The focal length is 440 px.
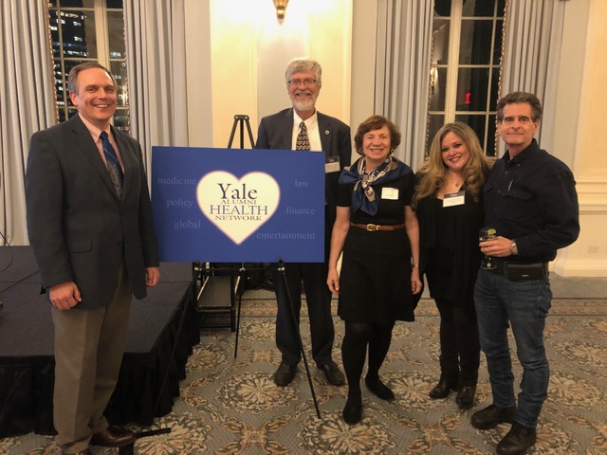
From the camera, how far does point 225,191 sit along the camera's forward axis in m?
1.97

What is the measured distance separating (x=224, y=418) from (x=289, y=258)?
0.87 metres

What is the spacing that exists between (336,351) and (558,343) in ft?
5.06

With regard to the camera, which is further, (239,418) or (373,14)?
(373,14)

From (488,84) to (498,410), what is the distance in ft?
13.6

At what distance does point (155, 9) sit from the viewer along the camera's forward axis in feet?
14.4

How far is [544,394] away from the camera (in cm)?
184

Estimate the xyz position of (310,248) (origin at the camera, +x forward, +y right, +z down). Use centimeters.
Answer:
(206, 3, 10)

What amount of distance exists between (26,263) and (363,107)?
11.2ft

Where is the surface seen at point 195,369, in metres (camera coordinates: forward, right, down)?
(2.67, -0.65, 0.86)

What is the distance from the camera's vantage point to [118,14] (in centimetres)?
494

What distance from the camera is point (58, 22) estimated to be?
15.8 feet

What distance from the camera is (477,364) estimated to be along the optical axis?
2213mm

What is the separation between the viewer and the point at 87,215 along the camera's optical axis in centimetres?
160

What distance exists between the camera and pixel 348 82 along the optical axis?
175 inches

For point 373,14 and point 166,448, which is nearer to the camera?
point 166,448

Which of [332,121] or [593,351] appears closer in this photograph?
[332,121]

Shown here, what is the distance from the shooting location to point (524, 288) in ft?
5.75

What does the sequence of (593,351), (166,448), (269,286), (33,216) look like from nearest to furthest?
(33,216)
(166,448)
(593,351)
(269,286)

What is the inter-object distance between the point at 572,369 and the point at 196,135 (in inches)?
151

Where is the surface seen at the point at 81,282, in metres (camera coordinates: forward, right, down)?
(1.61, -0.81, 0.20)

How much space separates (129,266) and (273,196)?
2.23 ft

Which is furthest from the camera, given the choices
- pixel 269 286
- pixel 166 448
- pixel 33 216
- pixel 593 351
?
pixel 269 286
